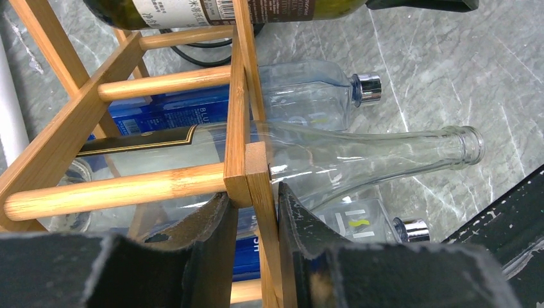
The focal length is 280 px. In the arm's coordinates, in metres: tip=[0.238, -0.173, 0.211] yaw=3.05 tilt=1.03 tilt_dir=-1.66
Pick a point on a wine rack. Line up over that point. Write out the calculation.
Wine rack: at (238, 176)
Where the gripper would land: (259, 188)
Error right in the image ≈ -0.006 m
Error up in the image ≈ 0.003 m
Image right, in the arm's axes = (cos(yaw), sin(yaw)) = (cos(3.05), sin(3.05)) = (-0.996, 0.091)
Image up, in the arm's axes = (-sin(yaw), cos(yaw)) = (-0.091, -0.996)
Move = error right × image right + error up × image up = -0.006 × (-0.996, 0.091) + 0.003 × (-0.091, -0.996) = (0.006, -0.004) m
Target = tip + move = (0.238, -0.173) + (0.006, -0.004) = (0.244, -0.177) m
Distance to move = √(0.006² + (-0.004)²) = 0.007 m
Lined up before the move (within 0.02 m)? 0.007 < 0.02, so yes
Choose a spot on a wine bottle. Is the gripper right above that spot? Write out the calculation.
Wine bottle: at (127, 14)
Where the gripper would land: (259, 188)
Error right in the image ≈ -0.095 m
Error up in the image ≈ 0.119 m
Image right, in the arm's axes = (cos(yaw), sin(yaw)) = (cos(3.05), sin(3.05)) = (-0.996, 0.091)
Image up, in the arm's axes = (-sin(yaw), cos(yaw)) = (-0.091, -0.996)
Move = error right × image right + error up × image up = -0.095 × (-0.996, 0.091) + 0.119 × (-0.091, -0.996) = (0.084, -0.127) m
Target = tip + move = (0.238, -0.173) + (0.084, -0.127) = (0.322, -0.300) m
Distance to move = √(0.084² + (-0.127)²) = 0.152 m
Lined up (within 0.02 m)? 0.152 ≥ 0.02, so no
